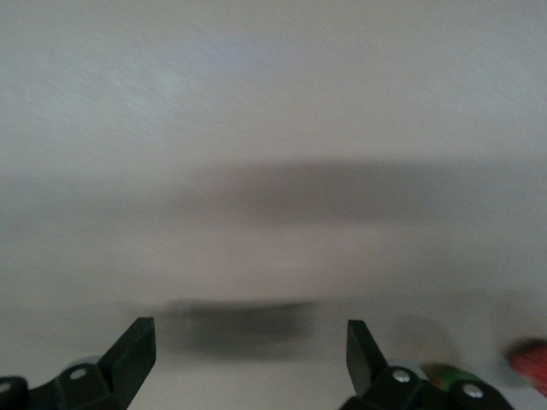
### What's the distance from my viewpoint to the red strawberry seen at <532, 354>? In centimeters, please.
17.4 cm

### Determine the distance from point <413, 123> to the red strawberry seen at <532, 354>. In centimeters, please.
13.8 cm

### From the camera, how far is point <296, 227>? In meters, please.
0.163 m

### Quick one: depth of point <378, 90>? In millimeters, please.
150 mm

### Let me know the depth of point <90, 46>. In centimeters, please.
14.4 cm

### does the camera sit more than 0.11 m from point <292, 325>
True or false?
True

